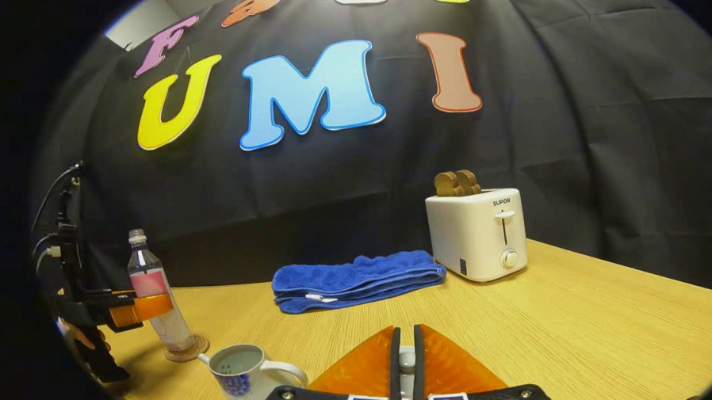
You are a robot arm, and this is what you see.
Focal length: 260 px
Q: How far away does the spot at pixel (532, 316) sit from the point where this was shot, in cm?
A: The camera is 21.4 centimetres from the spot at pixel (532, 316).
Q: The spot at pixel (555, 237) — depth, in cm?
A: Close to 53.0 centimetres.
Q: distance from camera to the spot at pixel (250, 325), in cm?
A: The depth is 35.7 centimetres.
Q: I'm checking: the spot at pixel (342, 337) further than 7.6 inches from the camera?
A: Yes.
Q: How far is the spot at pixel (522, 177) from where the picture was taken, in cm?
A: Approximately 61.3 centimetres.
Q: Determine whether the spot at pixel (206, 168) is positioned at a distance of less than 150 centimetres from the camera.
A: Yes.
